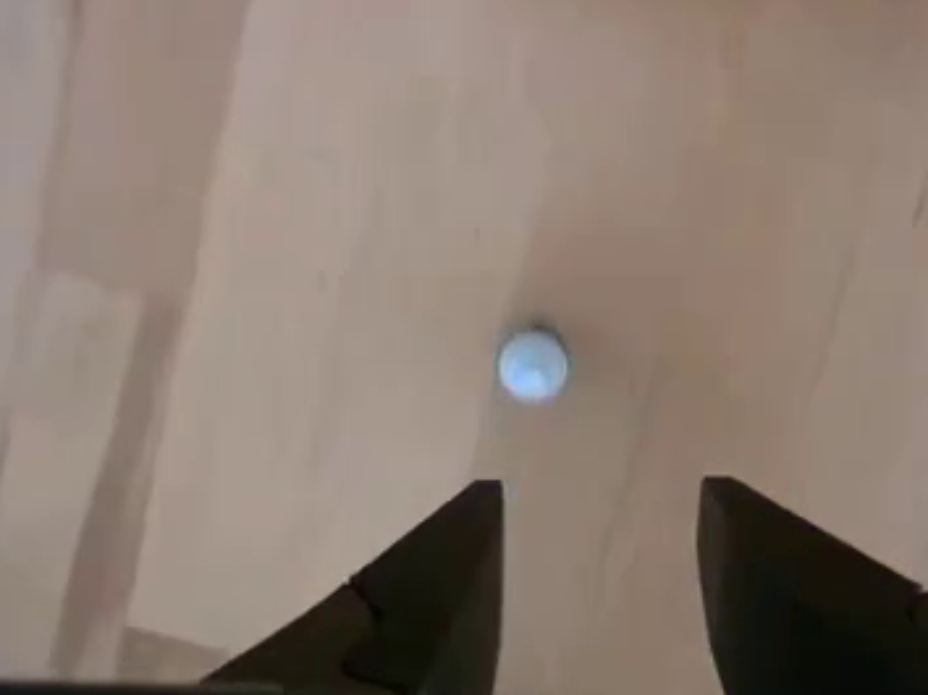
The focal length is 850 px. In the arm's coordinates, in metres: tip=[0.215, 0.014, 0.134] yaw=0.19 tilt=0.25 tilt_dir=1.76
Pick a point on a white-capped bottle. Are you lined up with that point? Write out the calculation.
White-capped bottle: at (533, 365)
Spot straight below the gripper: (539, 396)
Gap right in the picture ~ -0.001 m
Gap up in the picture ~ 0.009 m
Picture right, in the arm's axes = (cos(yaw), sin(yaw)) = (cos(0.19), sin(0.19)) = (0.982, 0.189)
Picture up, in the arm's axes = (-sin(yaw), cos(yaw)) = (-0.189, 0.982)
Move = gap right * picture right + gap up * picture up = -0.001 * (0.982, 0.189) + 0.009 * (-0.189, 0.982) = (-0.003, 0.009) m
Target = tip + move = (0.215, 0.014) + (-0.003, 0.009) = (0.212, 0.023) m
Distance to move = sqrt((-0.003)**2 + 0.009**2) = 0.009 m
Lined up (within 0.02 m)? 0.009 < 0.02, so yes
